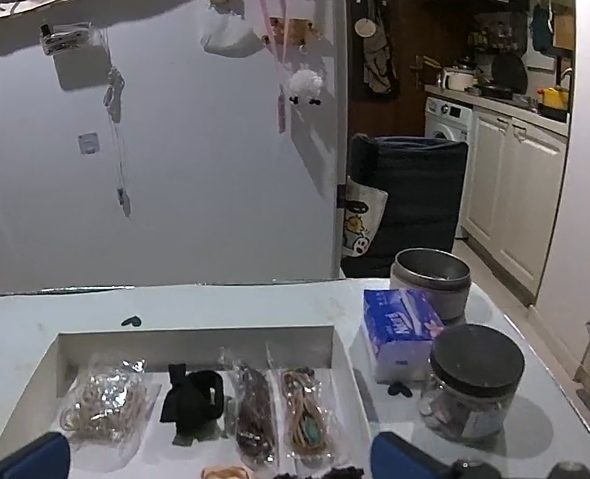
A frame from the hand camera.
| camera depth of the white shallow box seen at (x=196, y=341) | 49.0 centimeters |
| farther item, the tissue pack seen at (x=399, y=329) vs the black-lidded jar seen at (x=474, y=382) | The tissue pack |
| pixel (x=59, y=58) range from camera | 105.4 centimeters |
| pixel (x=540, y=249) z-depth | 194.9 centimeters |
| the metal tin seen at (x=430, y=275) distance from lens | 64.1 centimeters |
